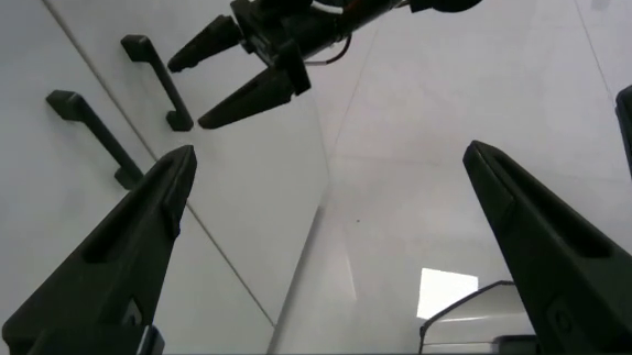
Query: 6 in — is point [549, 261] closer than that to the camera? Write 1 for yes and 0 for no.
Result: 1
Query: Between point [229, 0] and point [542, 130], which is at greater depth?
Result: point [542, 130]
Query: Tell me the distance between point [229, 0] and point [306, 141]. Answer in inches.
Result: approx. 13.6 in
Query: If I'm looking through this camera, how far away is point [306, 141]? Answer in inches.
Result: approx. 30.1 in
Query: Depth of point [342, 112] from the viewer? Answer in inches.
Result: approx. 47.1 in
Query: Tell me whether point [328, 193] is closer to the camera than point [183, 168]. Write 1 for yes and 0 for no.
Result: 0
